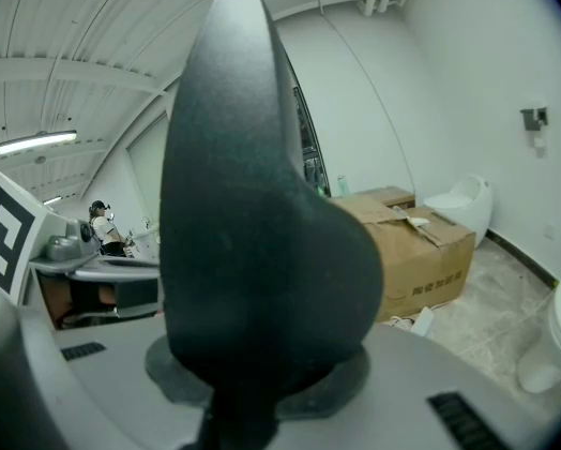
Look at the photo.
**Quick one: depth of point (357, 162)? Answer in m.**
1.55 m.

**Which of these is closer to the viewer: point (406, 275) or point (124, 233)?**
Point (406, 275).

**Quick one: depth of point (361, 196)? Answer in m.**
1.11 m.

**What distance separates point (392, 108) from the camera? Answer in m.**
1.25 m.

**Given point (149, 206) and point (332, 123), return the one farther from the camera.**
Point (149, 206).

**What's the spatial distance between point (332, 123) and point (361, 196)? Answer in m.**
0.90 m.

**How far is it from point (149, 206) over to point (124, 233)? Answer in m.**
1.14 m.

